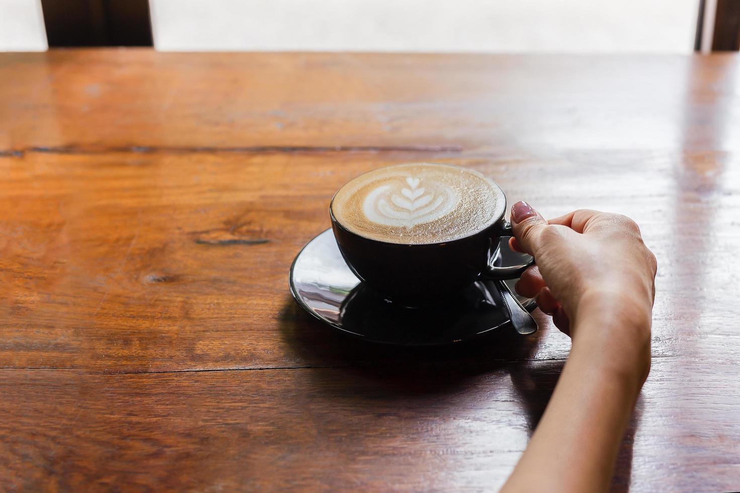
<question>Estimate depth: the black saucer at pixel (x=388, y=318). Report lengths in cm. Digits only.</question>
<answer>59.0</answer>
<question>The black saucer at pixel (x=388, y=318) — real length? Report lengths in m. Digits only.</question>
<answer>0.149</answer>
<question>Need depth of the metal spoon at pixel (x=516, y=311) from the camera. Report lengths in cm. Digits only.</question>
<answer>57.9</answer>
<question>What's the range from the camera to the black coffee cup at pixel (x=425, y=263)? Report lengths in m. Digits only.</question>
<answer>0.565</answer>
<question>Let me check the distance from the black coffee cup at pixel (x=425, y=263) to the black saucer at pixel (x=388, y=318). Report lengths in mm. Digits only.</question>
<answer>47</answer>
